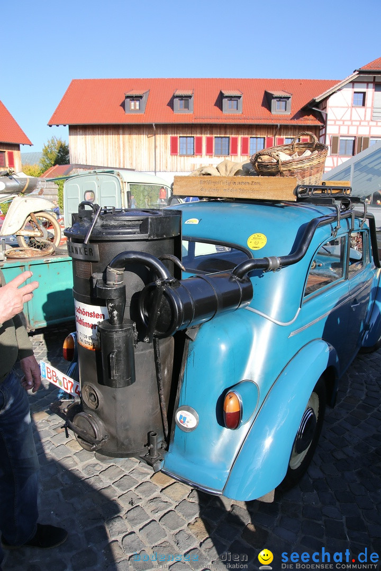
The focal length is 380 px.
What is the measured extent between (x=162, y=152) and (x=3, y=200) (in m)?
23.3

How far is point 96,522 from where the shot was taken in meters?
2.54

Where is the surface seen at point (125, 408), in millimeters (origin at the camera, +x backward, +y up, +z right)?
(-2109, -684, -363)

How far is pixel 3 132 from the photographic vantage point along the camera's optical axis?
112 feet

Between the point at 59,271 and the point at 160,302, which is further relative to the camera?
the point at 59,271

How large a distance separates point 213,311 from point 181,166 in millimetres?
27343

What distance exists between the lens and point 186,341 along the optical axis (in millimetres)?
2309

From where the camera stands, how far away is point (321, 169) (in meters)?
3.73

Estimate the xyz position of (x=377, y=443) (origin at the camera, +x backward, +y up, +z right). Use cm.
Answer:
(-336, -140, 166)

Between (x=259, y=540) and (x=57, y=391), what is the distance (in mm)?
2668

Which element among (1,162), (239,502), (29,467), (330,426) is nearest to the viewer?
(29,467)

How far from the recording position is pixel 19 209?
5.95 m

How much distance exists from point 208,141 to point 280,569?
28263 millimetres

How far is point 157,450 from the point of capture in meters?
2.26

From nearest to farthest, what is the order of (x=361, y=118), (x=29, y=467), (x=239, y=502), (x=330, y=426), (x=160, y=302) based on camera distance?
(x=160, y=302) → (x=29, y=467) → (x=239, y=502) → (x=330, y=426) → (x=361, y=118)

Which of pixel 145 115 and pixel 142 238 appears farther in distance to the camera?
pixel 145 115

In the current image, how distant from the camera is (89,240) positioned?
1.98 metres

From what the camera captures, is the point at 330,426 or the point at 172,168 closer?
the point at 330,426

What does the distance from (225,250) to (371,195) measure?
44.3ft

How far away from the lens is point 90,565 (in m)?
2.24

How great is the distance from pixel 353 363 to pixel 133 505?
343 centimetres

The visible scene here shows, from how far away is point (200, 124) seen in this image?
1078 inches

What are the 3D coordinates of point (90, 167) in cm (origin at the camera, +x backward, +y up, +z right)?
(-2767, 863, -732)
